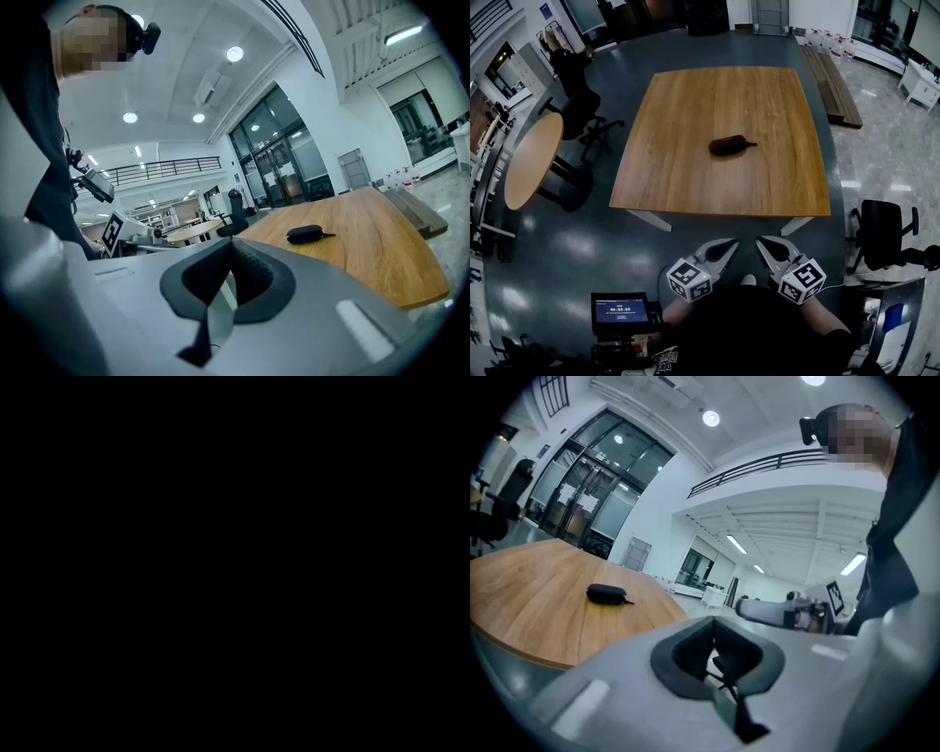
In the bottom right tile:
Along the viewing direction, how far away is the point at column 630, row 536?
That's 259 centimetres.
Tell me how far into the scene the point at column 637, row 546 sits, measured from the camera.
273 centimetres or so.
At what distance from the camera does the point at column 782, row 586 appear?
Maybe 430 centimetres.
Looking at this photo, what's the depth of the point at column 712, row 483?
It's 251 centimetres away.
